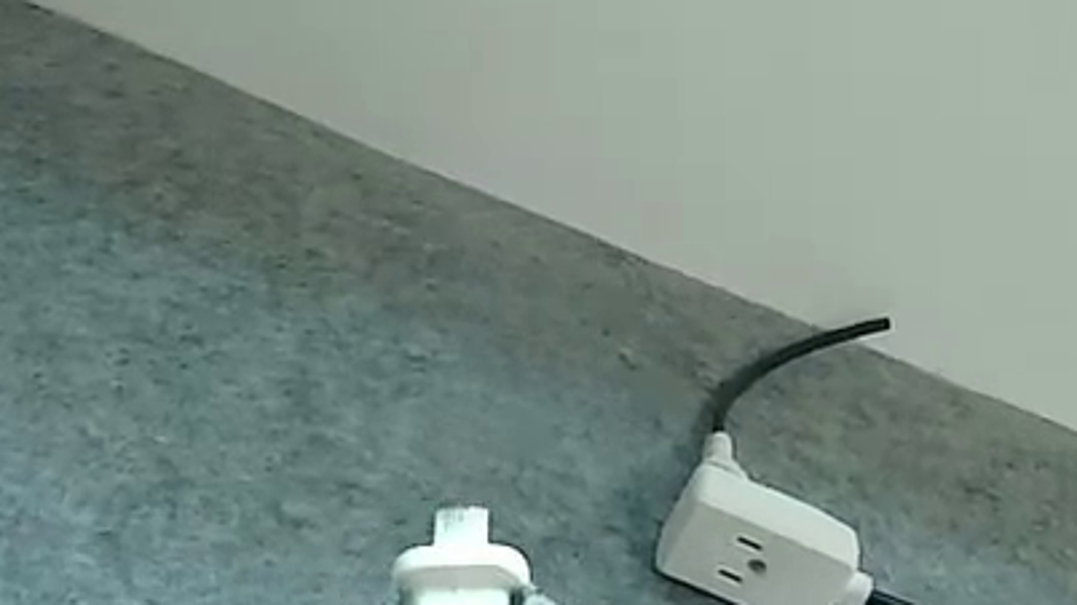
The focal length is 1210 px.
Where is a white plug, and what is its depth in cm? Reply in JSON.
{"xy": [740, 539], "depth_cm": 31.6}
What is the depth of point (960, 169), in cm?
43.0
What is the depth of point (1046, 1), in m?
0.389
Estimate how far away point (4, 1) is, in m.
0.499
